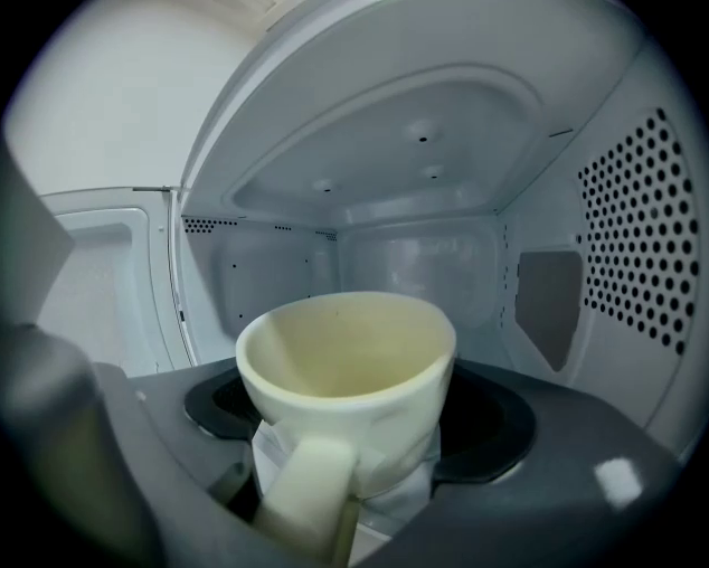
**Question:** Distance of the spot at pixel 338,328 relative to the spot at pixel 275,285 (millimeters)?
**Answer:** Approx. 151 millimetres.

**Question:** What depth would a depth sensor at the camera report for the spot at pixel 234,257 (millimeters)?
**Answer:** Approx. 172 millimetres.

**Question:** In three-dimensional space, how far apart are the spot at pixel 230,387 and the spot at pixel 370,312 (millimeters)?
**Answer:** Approx. 93 millimetres.

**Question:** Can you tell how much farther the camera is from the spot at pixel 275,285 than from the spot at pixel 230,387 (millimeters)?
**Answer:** Approx. 163 millimetres.

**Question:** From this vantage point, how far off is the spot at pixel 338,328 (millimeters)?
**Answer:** Approx. 117 millimetres.

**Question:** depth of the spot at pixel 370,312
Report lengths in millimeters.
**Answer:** Approx. 116 millimetres.

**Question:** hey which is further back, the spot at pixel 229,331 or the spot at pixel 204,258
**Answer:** The spot at pixel 229,331.

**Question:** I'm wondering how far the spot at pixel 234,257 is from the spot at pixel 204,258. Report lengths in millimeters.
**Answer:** Approx. 37 millimetres.

